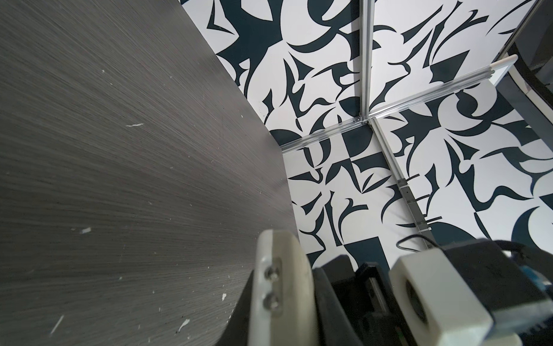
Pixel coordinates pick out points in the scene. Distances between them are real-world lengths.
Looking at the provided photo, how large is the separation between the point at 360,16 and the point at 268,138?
1.498 feet

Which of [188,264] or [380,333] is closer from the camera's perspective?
[380,333]

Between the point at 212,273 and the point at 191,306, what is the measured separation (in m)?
0.049

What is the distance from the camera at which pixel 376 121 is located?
864 millimetres

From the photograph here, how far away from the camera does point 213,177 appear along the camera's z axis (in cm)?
35.3

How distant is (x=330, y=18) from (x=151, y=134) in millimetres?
535

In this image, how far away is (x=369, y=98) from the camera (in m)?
0.768

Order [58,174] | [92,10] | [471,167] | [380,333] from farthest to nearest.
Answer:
[471,167] > [92,10] > [58,174] > [380,333]

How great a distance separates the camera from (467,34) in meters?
0.629

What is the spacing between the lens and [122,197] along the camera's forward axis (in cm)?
19.9

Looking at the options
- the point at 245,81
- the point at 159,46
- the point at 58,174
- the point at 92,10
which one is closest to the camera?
the point at 58,174

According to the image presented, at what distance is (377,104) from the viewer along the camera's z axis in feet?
2.804

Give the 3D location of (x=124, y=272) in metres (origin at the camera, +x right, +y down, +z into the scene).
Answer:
(-0.132, 0.081, 0.184)

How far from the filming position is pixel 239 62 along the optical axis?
58.2 centimetres

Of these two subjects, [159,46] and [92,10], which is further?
[159,46]

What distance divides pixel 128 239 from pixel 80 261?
0.120ft

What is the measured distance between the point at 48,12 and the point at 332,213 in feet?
2.741

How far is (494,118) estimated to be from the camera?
2.374ft

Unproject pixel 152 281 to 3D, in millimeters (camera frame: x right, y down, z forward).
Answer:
(-121, 99, 205)

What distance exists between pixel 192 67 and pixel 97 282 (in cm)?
35.5

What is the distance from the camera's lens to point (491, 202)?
2.136ft

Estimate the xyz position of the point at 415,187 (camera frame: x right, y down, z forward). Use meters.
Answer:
(0.541, 0.050, 0.750)

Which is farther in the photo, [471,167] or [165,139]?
[471,167]
